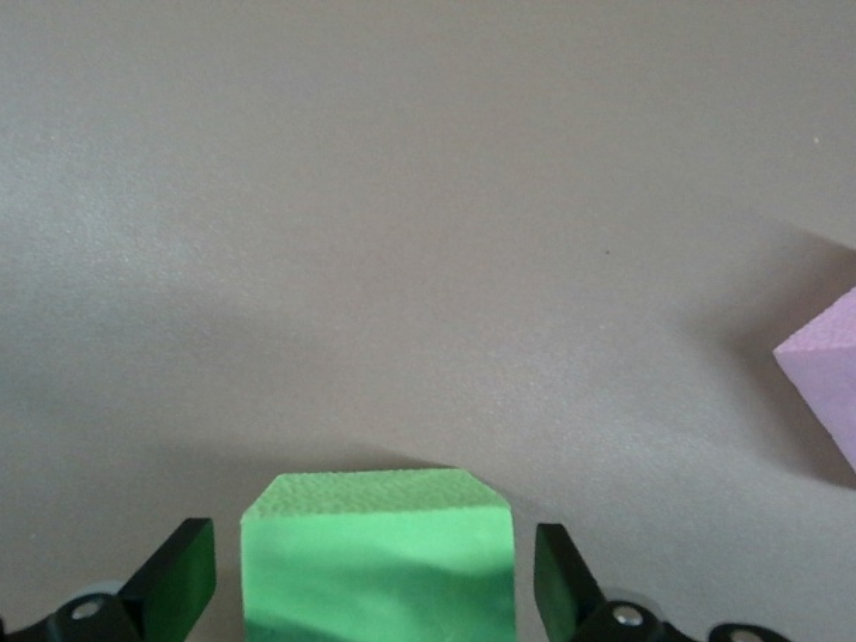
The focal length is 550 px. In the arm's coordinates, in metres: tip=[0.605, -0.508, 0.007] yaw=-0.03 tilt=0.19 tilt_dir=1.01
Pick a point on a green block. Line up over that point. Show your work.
Green block: pixel (379, 570)
Where the gripper would land: (375, 550)
Gap right in the picture ≈ -0.001 m
Gap up in the picture ≈ 0.010 m (measured in the arm's xy plane; from this camera angle, the point appears below the landing spot)
Picture right, in the arm's axes = (cos(yaw), sin(yaw)) = (cos(-0.03), sin(-0.03)) = (1.000, -0.030)
Picture up, in the arm's axes = (-sin(yaw), cos(yaw)) = (0.030, 1.000)
Move = gap right × picture right + gap up × picture up = -0.001 × (1.000, -0.030) + 0.010 × (0.030, 1.000) = (-0.001, 0.010) m
New position = tip + move = (0.605, -0.508) + (-0.001, 0.010) = (0.604, -0.498) m
Distance to move = √((-0.001)² + 0.010²) = 0.010 m
Lined up already (within 0.02 m)? 0.010 < 0.02, so yes
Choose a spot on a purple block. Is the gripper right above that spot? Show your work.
Purple block: pixel (817, 358)
Where the gripper would land: (375, 550)
Gap right in the picture ≈ 0.145 m
Gap up in the picture ≈ 0.055 m
Picture right, in the arm's axes = (cos(yaw), sin(yaw)) = (cos(-0.03), sin(-0.03)) = (1.000, -0.030)
Picture up, in the arm's axes = (-sin(yaw), cos(yaw)) = (0.030, 1.000)
Move = gap right × picture right + gap up × picture up = 0.145 × (1.000, -0.030) + 0.055 × (0.030, 1.000) = (0.147, 0.051) m
New position = tip + move = (0.605, -0.508) + (0.147, 0.051) = (0.752, -0.457) m
Distance to move = √(0.147² + 0.051²) = 0.156 m
Lined up (within 0.02 m)? 0.156 ≥ 0.02, so no
